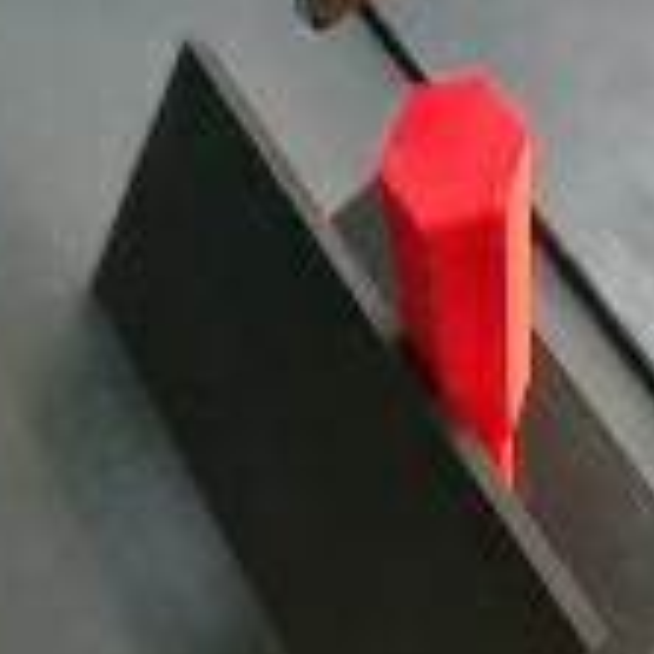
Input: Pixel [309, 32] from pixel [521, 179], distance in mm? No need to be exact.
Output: 285 mm
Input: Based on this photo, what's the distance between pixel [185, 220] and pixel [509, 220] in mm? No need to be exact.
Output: 81 mm
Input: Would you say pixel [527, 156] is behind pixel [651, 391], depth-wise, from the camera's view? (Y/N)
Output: N
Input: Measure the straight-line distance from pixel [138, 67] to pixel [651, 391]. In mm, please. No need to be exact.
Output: 218 mm
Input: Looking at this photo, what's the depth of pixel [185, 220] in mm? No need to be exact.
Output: 191 mm
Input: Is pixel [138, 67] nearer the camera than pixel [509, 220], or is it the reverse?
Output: pixel [509, 220]
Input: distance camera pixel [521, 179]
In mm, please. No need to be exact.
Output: 132 mm
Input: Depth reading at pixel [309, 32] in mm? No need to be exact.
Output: 403 mm
